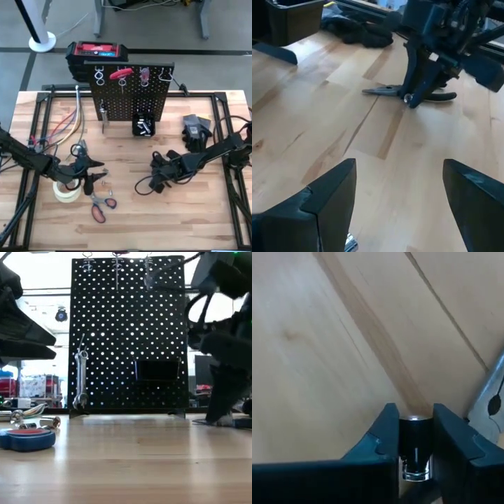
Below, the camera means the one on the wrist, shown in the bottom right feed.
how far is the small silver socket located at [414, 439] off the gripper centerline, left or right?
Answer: 0.3 in left
